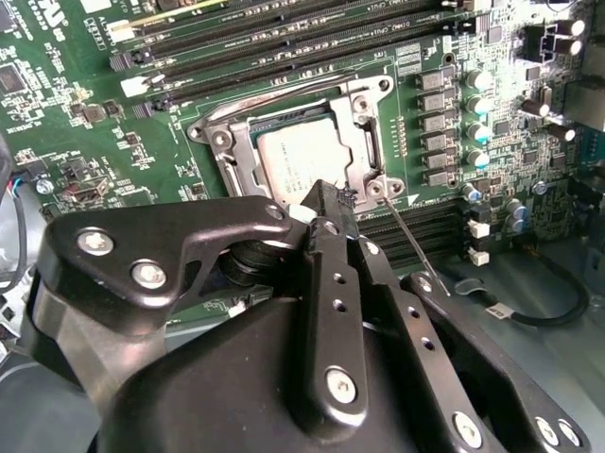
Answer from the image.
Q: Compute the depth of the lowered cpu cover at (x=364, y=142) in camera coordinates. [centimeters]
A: 18.7 cm.
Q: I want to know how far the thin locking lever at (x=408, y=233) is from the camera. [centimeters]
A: 20.4 cm.
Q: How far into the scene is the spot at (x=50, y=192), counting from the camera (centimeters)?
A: 19.6 cm.
